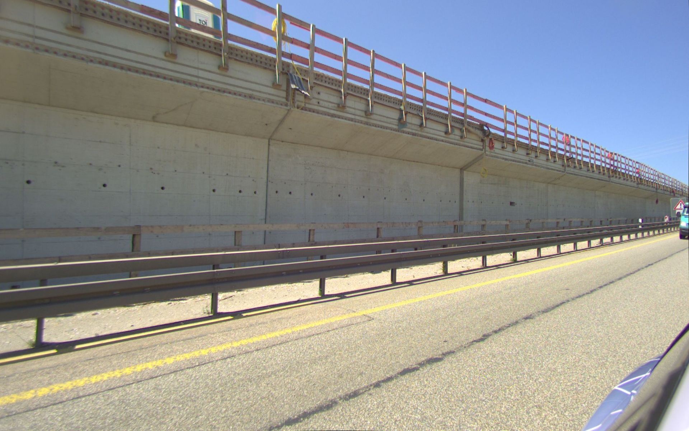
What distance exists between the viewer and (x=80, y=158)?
7.33 m

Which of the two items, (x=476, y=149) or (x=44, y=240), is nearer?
(x=44, y=240)

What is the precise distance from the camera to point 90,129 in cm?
743

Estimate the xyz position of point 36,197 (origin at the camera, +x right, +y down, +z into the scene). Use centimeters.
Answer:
(-585, -27, 688)

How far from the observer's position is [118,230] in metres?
6.34

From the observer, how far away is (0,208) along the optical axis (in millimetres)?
6540

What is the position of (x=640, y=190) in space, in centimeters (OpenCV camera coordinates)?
(3059, -205, 3621)

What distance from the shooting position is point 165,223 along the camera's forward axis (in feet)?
27.3

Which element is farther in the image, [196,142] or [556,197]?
[556,197]

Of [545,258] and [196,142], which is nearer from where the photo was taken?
[196,142]

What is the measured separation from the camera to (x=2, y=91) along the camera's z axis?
6461mm

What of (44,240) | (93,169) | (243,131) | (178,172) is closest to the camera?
(44,240)

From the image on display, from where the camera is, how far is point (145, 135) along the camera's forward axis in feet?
26.5

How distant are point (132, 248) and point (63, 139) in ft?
8.20

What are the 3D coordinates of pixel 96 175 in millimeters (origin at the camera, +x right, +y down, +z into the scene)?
(-5119, -735, 7494)

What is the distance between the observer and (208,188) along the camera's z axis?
8990 mm

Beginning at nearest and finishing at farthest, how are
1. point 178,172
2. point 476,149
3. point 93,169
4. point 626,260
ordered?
point 93,169
point 178,172
point 626,260
point 476,149

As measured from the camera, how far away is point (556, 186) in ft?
77.0

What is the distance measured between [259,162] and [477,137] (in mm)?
9790

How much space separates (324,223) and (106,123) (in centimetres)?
622

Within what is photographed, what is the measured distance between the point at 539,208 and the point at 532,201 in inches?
47.4

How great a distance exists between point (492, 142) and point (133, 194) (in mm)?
14309

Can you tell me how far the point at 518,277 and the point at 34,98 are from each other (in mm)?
10771
